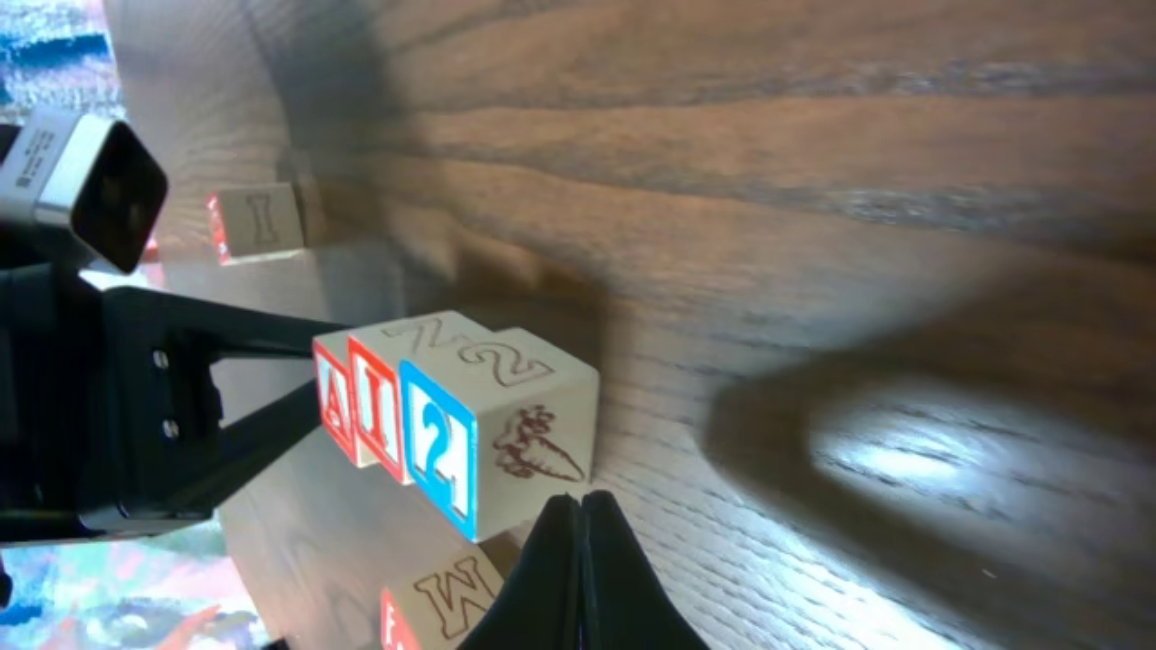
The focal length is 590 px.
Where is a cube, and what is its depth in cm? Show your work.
Position in the image: (255, 219)
Endpoints: (251, 187), (260, 259)
Apparent size = √((260 - 251)² + (259 - 187)²) = 73 px
Actual size ≈ 3.0 cm
Depth = focal length × actual size / apparent size = 590 × 3.0 / 73 = 24.2 cm
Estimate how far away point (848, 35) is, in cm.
7.1
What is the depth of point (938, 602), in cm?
7.6
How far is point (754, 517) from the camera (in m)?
0.097
